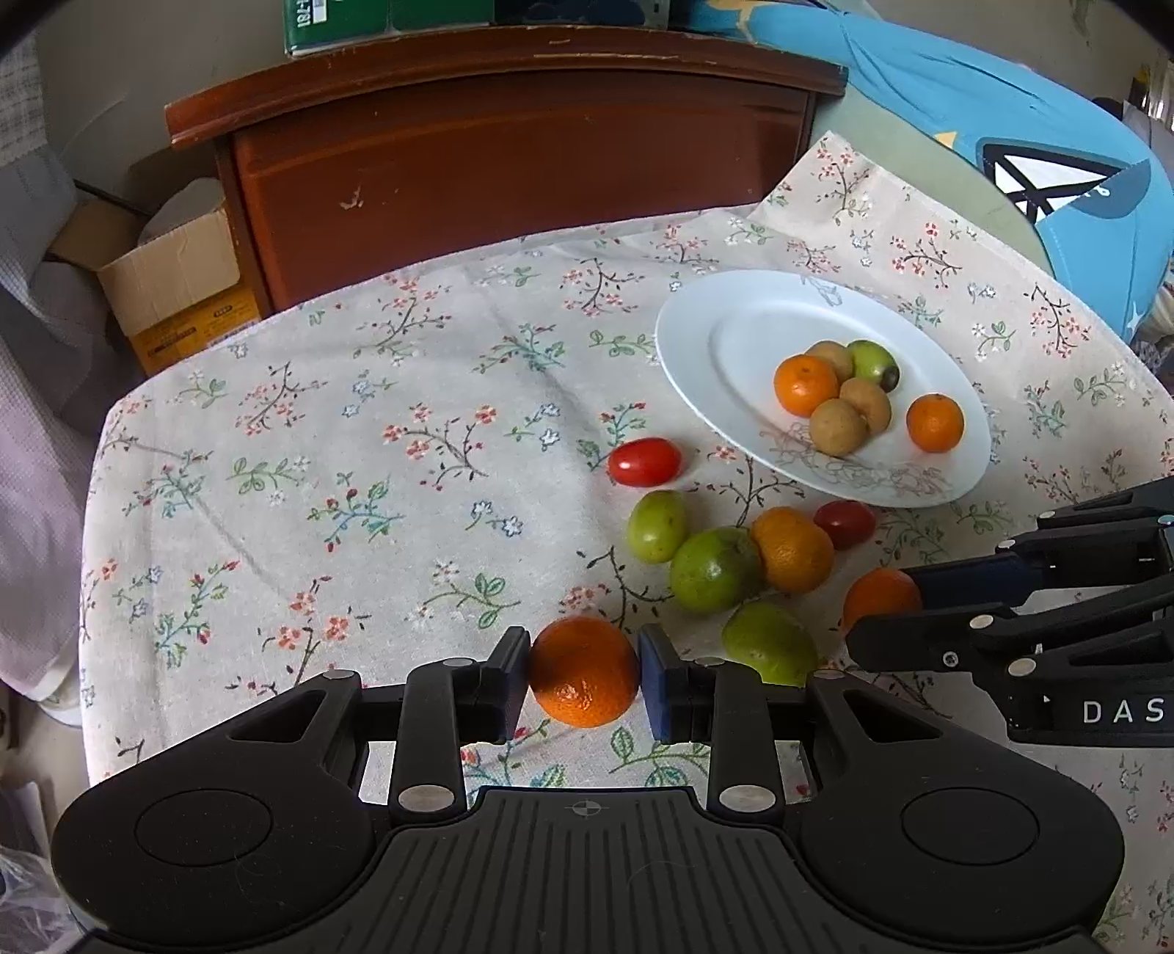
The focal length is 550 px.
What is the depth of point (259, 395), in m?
0.265
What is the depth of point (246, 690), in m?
0.165
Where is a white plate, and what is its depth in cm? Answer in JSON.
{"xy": [727, 329], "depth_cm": 30.4}
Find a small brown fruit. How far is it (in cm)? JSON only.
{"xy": [837, 425], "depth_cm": 23.1}
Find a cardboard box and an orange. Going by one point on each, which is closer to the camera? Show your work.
Cardboard box: pixel (177, 296), depth: about 33.3 cm
Orange: pixel (585, 674), depth: about 13.7 cm
Compare the depths: 13.7 < 33.3
Answer: orange
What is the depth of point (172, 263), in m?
0.312
